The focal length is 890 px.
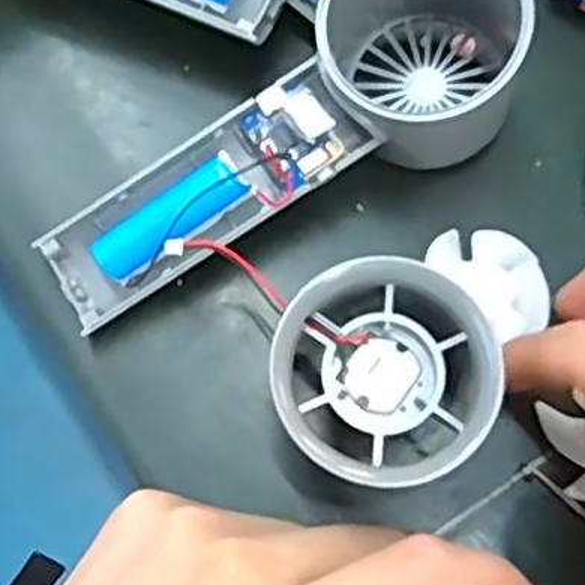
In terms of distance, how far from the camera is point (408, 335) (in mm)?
234

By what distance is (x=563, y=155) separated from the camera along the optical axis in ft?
0.983

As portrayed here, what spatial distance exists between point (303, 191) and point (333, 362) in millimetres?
57

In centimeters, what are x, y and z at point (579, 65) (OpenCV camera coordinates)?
(9.7, -7.7, 30.3)

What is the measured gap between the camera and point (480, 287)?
0.271 meters

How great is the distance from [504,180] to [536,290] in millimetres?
51

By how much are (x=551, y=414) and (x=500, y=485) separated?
0.084 feet

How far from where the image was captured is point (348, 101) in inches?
9.82

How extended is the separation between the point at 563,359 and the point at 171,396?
12.4 centimetres

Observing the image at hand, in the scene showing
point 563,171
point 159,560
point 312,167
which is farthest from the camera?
point 563,171

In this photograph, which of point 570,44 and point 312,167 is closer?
point 312,167

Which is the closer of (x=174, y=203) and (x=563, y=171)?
(x=174, y=203)

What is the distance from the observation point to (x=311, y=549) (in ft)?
0.737

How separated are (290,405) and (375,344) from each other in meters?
0.028

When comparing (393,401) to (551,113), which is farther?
(551,113)

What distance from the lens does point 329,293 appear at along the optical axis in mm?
232

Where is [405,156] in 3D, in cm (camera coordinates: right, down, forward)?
(3.6, -4.4, 28.7)

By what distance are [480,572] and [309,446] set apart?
1.99 inches

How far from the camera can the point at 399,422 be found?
23.0 cm

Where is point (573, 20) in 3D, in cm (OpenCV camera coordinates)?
(9.5, -9.2, 30.3)

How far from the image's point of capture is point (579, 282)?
0.252 meters

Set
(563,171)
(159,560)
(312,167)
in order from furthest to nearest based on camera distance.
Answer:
(563,171) → (312,167) → (159,560)

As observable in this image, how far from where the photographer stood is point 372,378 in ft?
0.768
